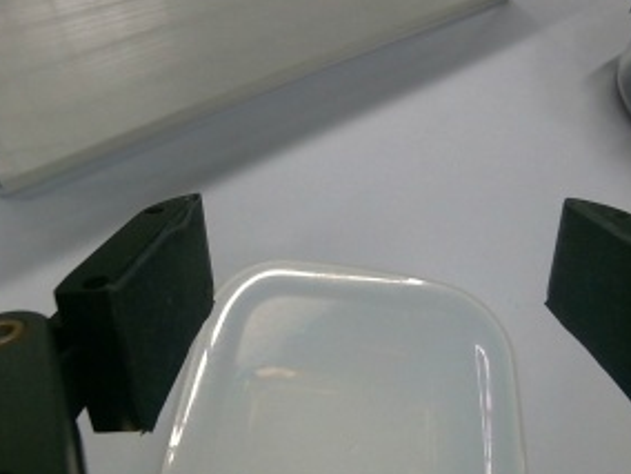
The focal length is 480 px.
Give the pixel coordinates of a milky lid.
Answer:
(356, 395)

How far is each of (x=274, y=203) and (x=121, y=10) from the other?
167mm

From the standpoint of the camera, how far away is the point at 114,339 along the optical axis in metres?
0.075

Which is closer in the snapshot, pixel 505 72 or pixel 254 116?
pixel 254 116

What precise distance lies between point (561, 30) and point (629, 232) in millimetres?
380

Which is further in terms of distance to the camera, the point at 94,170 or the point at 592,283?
the point at 94,170

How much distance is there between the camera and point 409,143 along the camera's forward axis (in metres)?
0.302

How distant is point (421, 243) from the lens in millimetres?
265

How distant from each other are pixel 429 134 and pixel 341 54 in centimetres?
8.1

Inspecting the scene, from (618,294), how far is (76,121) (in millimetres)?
267

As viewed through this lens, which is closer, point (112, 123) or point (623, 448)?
point (623, 448)

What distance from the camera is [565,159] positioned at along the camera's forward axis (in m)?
0.312

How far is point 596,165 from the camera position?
0.312 meters

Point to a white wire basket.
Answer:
(101, 72)

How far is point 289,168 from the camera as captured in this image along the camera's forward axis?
0.281 meters

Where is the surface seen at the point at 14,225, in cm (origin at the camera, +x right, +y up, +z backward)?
(-14.6, 0.5, -24.4)

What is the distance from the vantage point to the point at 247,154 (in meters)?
0.283

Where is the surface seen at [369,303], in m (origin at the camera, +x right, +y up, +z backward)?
(0.020, -0.024, -0.176)

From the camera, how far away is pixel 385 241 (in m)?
0.263
